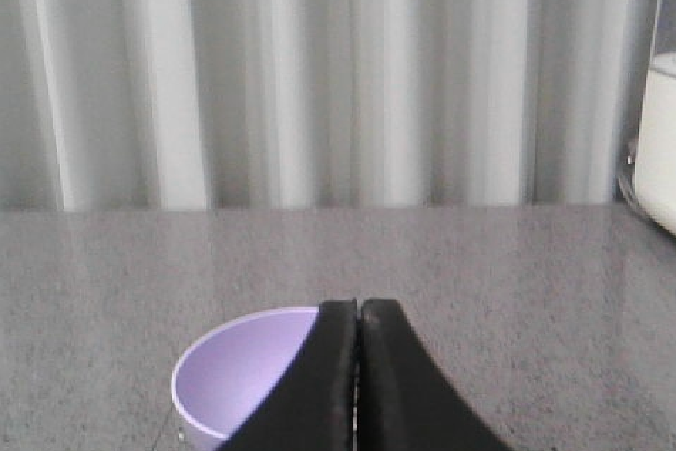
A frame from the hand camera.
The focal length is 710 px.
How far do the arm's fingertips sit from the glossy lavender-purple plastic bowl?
about 13.3in
